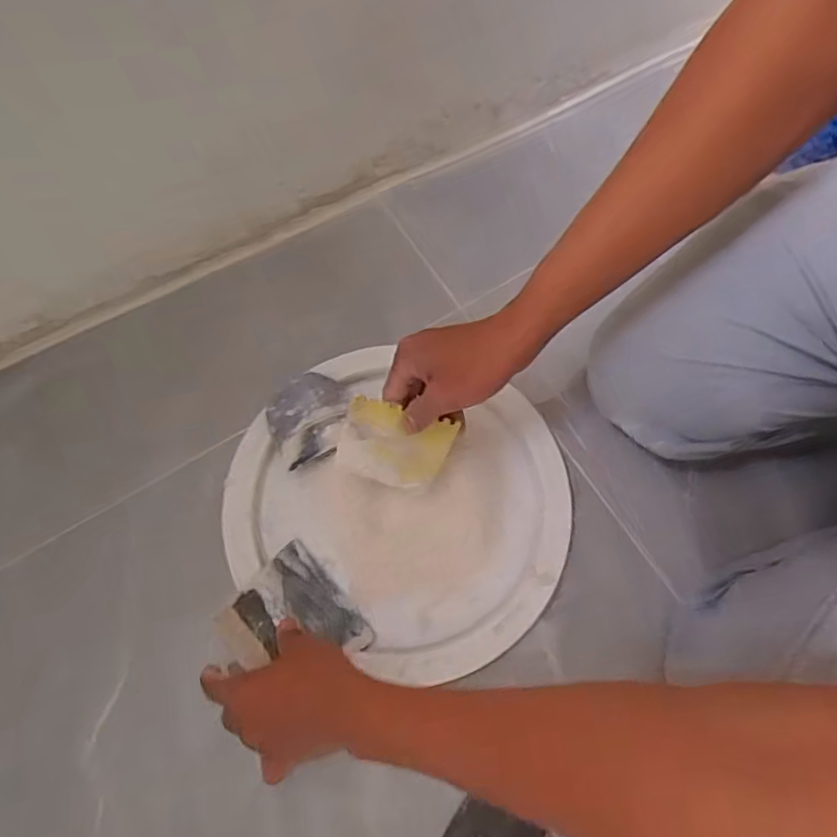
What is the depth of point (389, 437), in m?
0.469
